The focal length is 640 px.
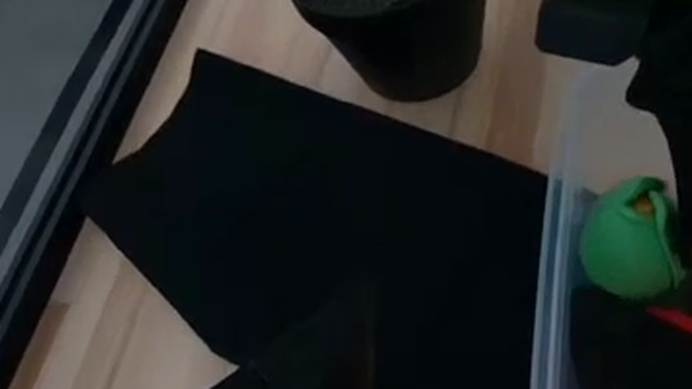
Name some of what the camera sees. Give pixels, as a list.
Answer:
- box (565, 384)

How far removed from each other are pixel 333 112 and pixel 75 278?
0.19 meters

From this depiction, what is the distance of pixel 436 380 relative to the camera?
310 mm

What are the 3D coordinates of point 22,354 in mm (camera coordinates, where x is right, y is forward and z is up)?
(-192, 399, -96)

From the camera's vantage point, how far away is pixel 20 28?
2061 mm

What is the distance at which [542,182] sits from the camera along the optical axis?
0.34 meters

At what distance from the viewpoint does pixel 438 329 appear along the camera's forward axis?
322mm

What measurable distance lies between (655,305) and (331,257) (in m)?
0.18

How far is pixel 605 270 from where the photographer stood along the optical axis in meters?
0.25

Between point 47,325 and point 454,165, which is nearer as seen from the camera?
point 454,165

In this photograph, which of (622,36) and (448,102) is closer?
(622,36)

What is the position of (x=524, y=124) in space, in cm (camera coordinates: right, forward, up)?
(10.8, 37.2, 4.2)

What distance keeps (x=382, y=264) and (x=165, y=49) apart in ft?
0.83

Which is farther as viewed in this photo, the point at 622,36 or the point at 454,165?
the point at 454,165

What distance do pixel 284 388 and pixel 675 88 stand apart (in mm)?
171

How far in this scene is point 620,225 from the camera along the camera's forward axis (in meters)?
0.23

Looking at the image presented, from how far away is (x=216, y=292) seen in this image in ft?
1.22

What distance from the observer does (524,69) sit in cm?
39.1
